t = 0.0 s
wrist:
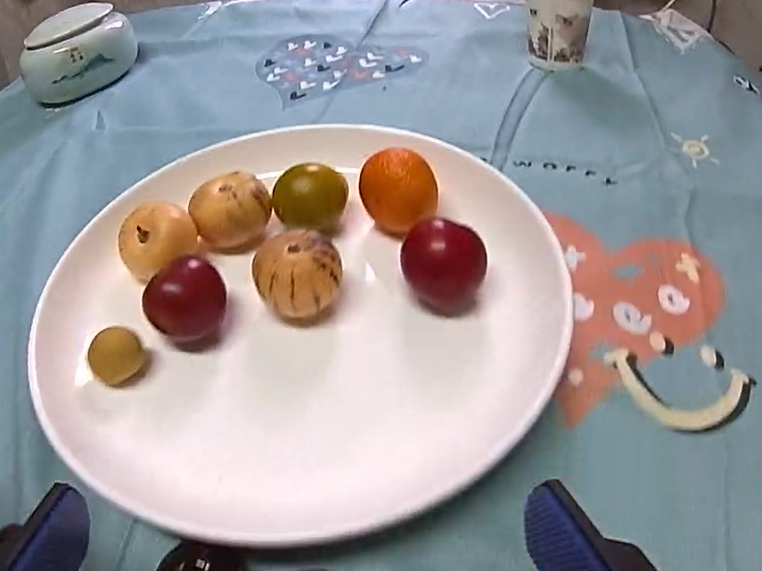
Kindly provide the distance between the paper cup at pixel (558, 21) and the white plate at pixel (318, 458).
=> 42.5 centimeters
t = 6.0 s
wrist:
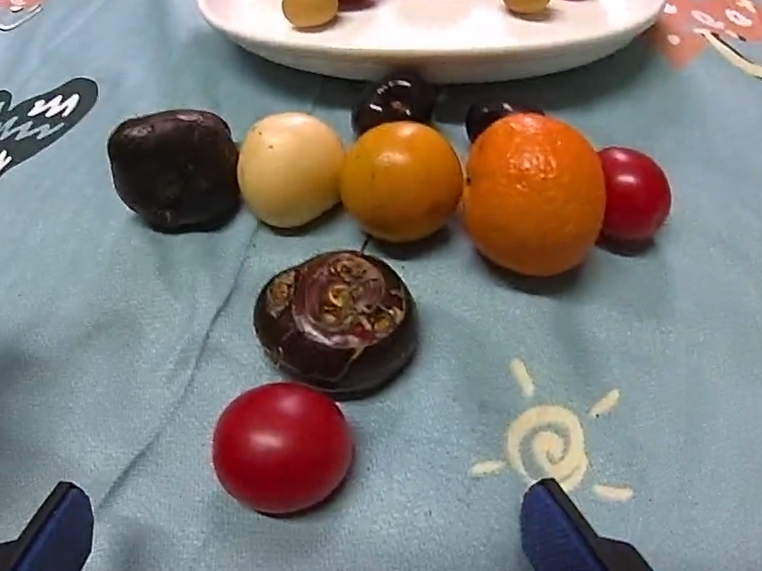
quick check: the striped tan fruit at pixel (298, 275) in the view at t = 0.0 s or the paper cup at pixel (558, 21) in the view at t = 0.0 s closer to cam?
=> the striped tan fruit
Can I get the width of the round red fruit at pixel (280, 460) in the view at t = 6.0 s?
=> 3.3 centimeters
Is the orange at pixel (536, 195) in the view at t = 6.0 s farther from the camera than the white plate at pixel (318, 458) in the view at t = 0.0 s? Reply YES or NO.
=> NO
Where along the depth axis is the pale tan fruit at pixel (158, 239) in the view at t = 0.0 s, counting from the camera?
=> 27.2 centimeters
